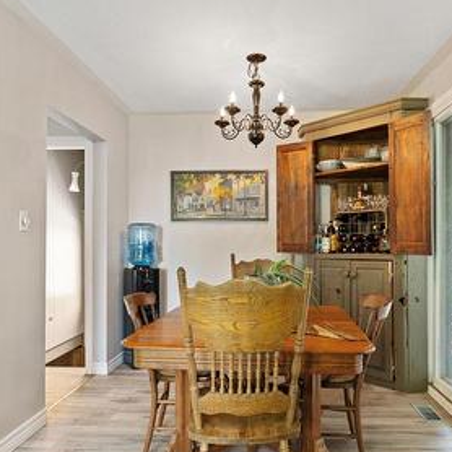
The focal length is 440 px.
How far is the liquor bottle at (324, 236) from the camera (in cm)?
453.5
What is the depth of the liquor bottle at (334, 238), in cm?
444.3
